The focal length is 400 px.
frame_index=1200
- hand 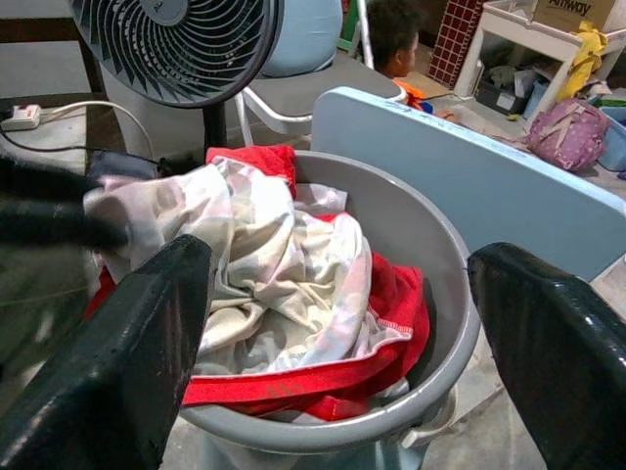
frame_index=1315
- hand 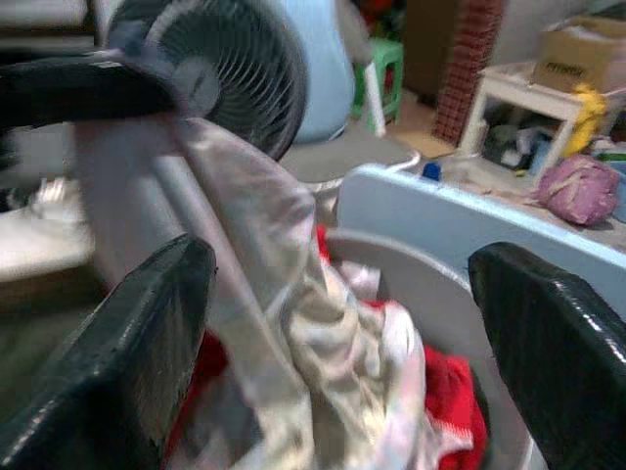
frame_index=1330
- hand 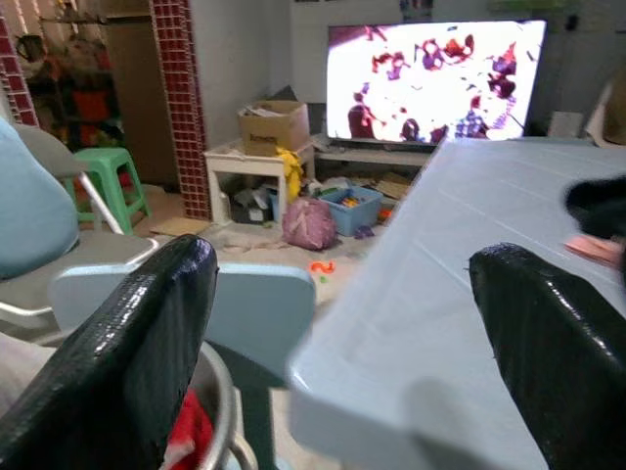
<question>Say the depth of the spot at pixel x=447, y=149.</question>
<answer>The spot at pixel x=447, y=149 sits about 76.5 centimetres away.</answer>
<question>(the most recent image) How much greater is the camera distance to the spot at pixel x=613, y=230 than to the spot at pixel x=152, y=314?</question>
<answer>30.0 centimetres more distance.</answer>
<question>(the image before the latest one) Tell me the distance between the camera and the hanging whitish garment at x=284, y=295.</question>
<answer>Roughly 26.9 centimetres from the viewpoint.</answer>
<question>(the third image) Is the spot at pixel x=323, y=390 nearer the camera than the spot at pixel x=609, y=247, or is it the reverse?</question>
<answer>The spot at pixel x=323, y=390.</answer>
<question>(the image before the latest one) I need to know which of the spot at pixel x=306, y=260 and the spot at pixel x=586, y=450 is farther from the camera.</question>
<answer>Looks like the spot at pixel x=306, y=260.</answer>
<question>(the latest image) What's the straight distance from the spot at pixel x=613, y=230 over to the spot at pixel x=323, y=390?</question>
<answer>Roughly 32.5 centimetres.</answer>
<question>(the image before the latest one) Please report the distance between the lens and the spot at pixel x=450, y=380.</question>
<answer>33.4 centimetres, roughly.</answer>
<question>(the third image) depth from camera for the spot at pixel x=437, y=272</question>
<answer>Approximately 33.0 centimetres.</answer>
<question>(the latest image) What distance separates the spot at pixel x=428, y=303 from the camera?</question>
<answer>About 29.2 centimetres from the camera.</answer>
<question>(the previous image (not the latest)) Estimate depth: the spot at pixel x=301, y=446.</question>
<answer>25.5 centimetres, roughly.</answer>
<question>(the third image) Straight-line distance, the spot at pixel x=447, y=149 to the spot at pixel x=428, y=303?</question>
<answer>About 54.7 centimetres apart.</answer>
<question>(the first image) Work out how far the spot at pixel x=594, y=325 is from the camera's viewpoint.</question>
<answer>It's 6.3 centimetres away.</answer>
